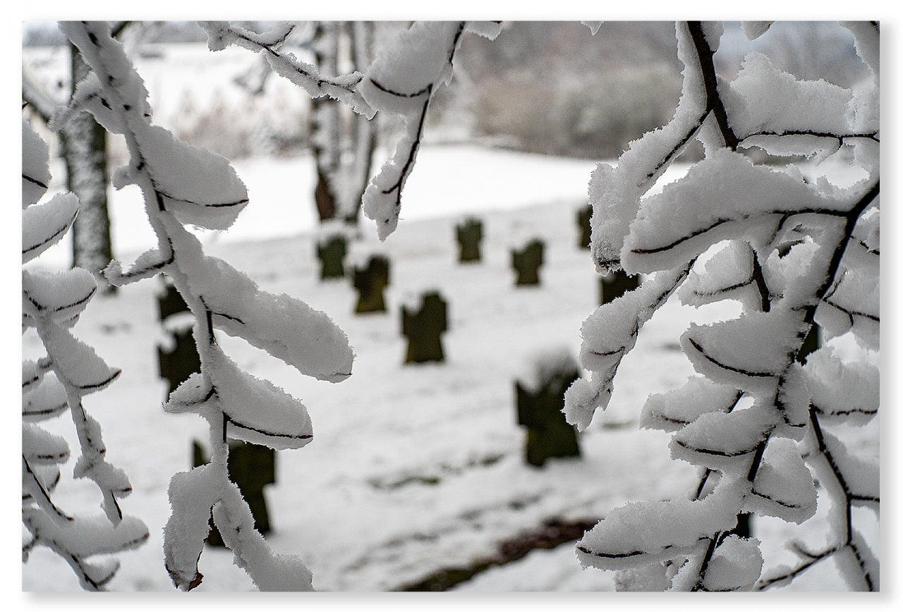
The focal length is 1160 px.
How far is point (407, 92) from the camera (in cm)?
82.6
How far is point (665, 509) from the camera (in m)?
0.896
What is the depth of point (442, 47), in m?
0.832
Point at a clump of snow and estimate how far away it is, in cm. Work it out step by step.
Position in the image: (734, 565)
Edges: (709, 590), (758, 541)
Size in pixels = sqrt((758 - 709)^2 + (590 - 541)^2) = 69 px
Real size ≈ 5.5 cm
Depth = focal length * real size / size in pixels = 1160 * 5.5 / 69 = 92.5 cm
